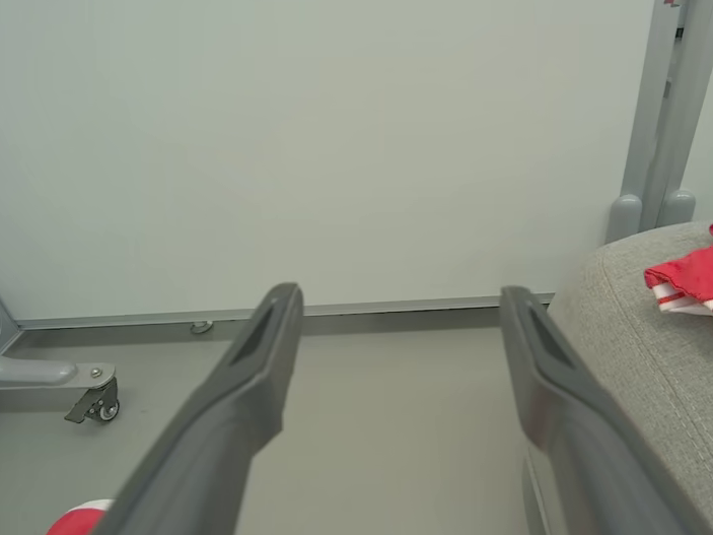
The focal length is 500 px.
Q1. Is the spot at pixel (323, 325) or is the spot at pixel (216, 454) the farther one from the camera? Reply in plain English.
A1. As for the spot at pixel (323, 325) and the spot at pixel (216, 454), the farther away is the spot at pixel (323, 325).

Q2. Between the spot at pixel (424, 418) and the spot at pixel (570, 97), how far is it? [centimetres] Reply in plain English.
A2. Measured point to point, the spot at pixel (570, 97) and the spot at pixel (424, 418) are 44.8 centimetres apart.

Q3. Which is nearest the camera out of the spot at pixel (523, 13) and the spot at pixel (230, 199)? Reply in plain English.
A3. Of the two, the spot at pixel (523, 13) and the spot at pixel (230, 199), the one nearest the camera is the spot at pixel (523, 13).

Q4. What is the depth value of the spot at pixel (570, 97)? [centimetres] Reply in plain English.
A4. The spot at pixel (570, 97) appears at a camera distance of 57.1 centimetres.

Q5. camera to the spot at pixel (424, 418) distance pls
[centimetres] Reply in plain English.
A5. The spot at pixel (424, 418) has a depth from the camera of 67.0 centimetres.

Q6. What's the camera depth reading for the spot at pixel (230, 59)? [centimetres] Reply in plain English.
A6. The depth at the spot at pixel (230, 59) is 57.8 centimetres.

Q7. Could you work out the distance between the spot at pixel (216, 454) and the spot at pixel (230, 199)? [centimetres] Reply in plain English.
A7. The estimated distance from the spot at pixel (230, 199) to the spot at pixel (216, 454) is 63.8 centimetres.

